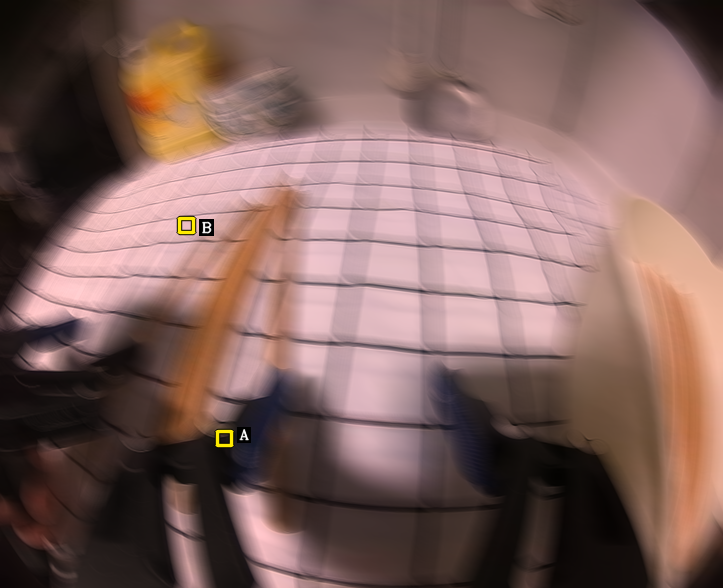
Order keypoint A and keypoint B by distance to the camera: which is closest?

keypoint A

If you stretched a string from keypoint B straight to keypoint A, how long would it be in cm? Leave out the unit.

21.3

